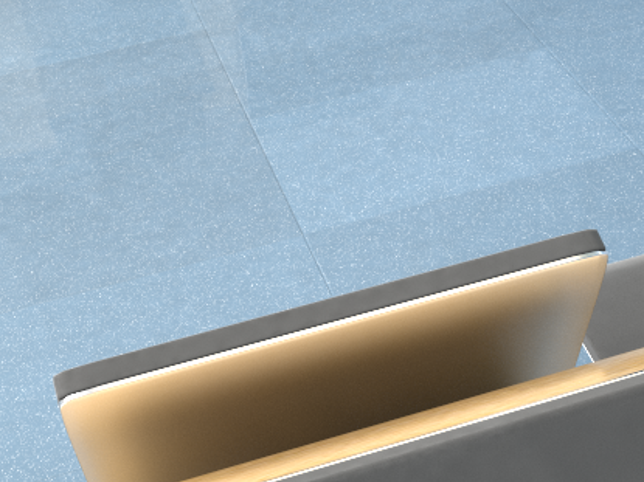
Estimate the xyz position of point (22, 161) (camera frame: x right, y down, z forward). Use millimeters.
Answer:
(-676, -178, 3148)

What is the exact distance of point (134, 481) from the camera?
1289mm

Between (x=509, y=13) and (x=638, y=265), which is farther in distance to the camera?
(x=509, y=13)

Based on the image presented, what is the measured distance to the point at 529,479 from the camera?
1.03 m

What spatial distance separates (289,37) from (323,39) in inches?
3.6

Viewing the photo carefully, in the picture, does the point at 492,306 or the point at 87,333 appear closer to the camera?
the point at 492,306

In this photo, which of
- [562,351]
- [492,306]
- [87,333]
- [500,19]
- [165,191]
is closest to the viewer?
[492,306]

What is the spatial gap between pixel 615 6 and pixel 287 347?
2470 millimetres

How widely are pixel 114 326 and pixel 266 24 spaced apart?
1204mm

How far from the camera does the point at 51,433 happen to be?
240 cm

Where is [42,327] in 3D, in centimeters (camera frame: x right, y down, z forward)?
(-53, 17, 265)

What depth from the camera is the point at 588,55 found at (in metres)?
3.24

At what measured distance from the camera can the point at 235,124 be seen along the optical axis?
317 cm

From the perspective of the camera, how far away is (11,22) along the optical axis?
3.73 meters

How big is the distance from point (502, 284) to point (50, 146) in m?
2.17

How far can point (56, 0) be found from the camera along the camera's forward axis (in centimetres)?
381

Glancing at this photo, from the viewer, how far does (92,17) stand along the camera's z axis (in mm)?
3701

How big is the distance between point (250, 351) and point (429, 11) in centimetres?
248

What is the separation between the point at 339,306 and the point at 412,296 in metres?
0.06

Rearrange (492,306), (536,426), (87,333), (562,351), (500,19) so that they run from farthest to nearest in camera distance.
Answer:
1. (500,19)
2. (87,333)
3. (562,351)
4. (492,306)
5. (536,426)

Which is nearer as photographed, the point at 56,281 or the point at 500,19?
the point at 56,281

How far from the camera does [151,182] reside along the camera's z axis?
9.90 ft

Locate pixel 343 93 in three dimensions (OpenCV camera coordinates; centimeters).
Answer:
(5, -34, 323)
